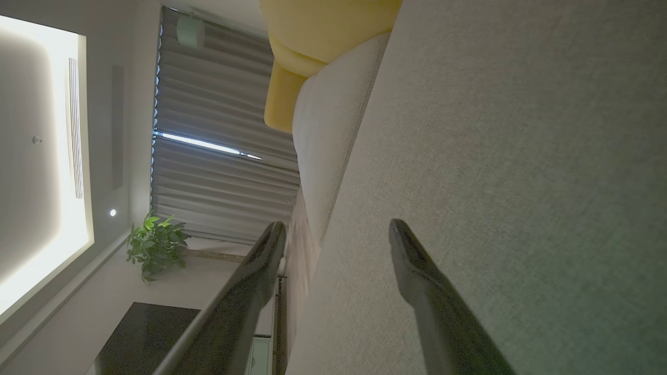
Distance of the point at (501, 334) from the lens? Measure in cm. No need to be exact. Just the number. 12
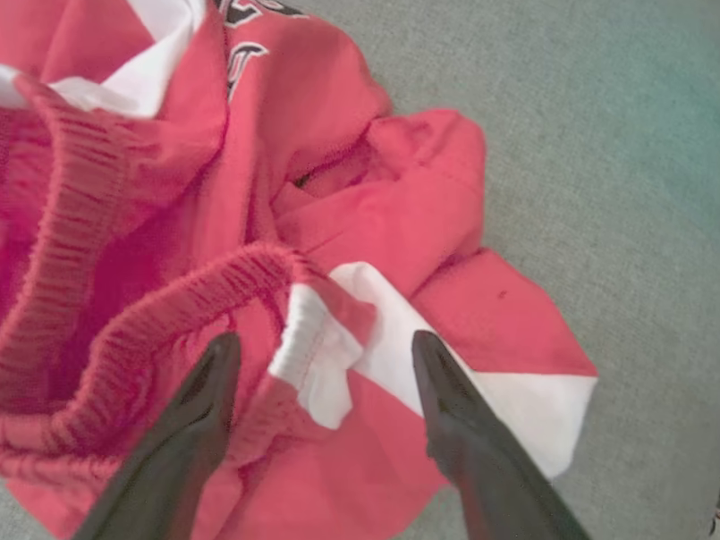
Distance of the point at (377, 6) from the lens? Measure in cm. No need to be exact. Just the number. 21
